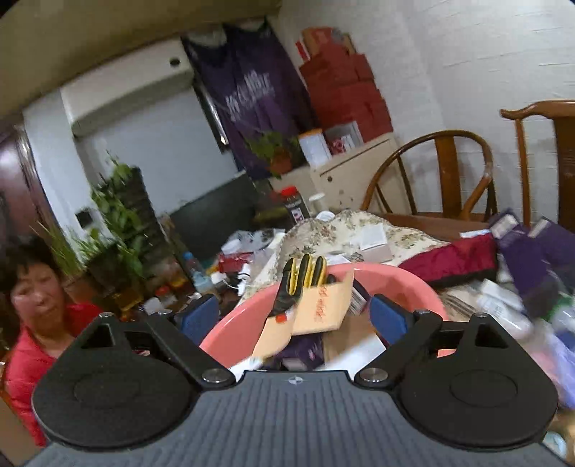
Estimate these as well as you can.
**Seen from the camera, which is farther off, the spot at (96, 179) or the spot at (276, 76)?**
spot at (276, 76)

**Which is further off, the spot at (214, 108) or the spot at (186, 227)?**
spot at (214, 108)

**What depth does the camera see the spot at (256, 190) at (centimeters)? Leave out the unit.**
139

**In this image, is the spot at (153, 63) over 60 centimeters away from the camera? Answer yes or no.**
Yes

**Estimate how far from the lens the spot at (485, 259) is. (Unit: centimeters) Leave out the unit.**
37

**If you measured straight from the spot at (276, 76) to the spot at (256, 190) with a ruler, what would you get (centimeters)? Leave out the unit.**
87

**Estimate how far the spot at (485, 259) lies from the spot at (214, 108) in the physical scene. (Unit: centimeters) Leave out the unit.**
172

